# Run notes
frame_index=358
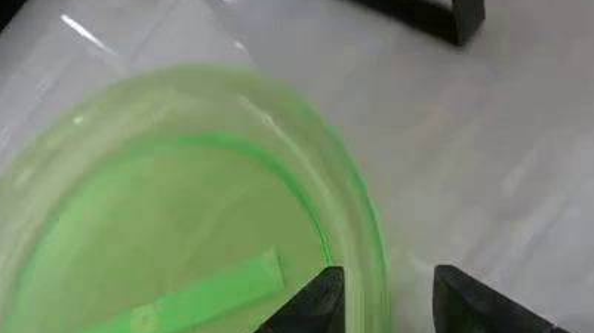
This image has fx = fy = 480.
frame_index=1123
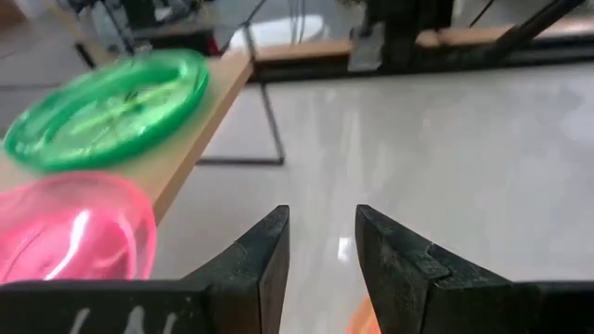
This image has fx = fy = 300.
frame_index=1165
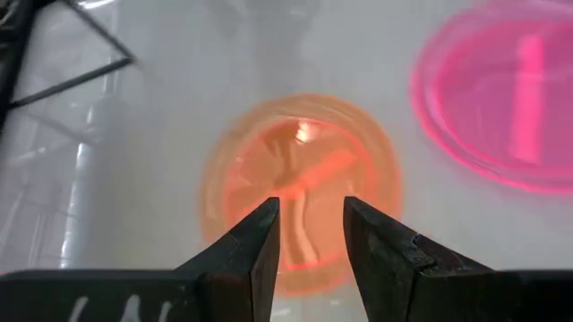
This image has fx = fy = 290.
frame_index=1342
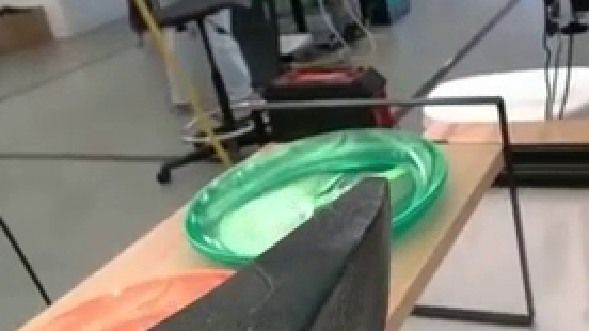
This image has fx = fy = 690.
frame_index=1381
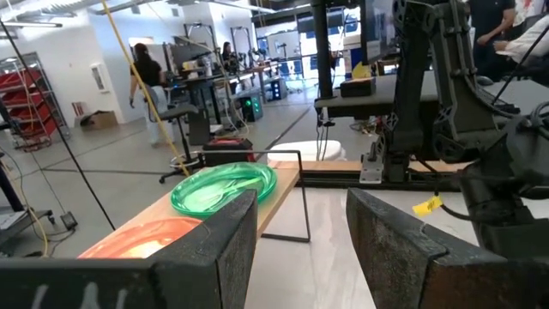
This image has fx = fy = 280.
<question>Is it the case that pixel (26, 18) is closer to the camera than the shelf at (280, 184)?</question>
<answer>no</answer>
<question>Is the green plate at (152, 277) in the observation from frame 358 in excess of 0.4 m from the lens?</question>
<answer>no</answer>
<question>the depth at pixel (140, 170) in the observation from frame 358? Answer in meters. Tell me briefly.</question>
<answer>Its depth is about 0.18 m.</answer>
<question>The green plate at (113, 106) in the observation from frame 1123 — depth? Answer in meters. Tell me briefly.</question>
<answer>Looks like 0.24 m.</answer>
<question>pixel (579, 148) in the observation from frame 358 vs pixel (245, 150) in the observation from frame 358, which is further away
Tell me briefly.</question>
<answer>Pixel (245, 150) in the observation from frame 358 is farther.</answer>
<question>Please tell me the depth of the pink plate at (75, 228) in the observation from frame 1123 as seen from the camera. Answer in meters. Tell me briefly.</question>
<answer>It's roughly 0.17 m from the lens.</answer>
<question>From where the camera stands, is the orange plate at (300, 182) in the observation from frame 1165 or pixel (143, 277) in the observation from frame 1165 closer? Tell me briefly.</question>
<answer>Going with pixel (143, 277) in the observation from frame 1165.</answer>
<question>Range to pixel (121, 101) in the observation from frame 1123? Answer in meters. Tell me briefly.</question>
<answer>Close to 0.25 m.</answer>
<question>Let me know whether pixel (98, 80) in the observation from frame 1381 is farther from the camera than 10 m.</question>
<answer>no</answer>
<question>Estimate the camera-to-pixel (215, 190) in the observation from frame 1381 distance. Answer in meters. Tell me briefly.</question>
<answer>Approximately 0.41 m.</answer>
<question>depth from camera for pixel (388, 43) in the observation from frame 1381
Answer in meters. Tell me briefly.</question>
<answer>0.87 m or so.</answer>
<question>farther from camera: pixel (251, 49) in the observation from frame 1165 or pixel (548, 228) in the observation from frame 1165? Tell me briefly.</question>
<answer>That would be pixel (251, 49) in the observation from frame 1165.</answer>
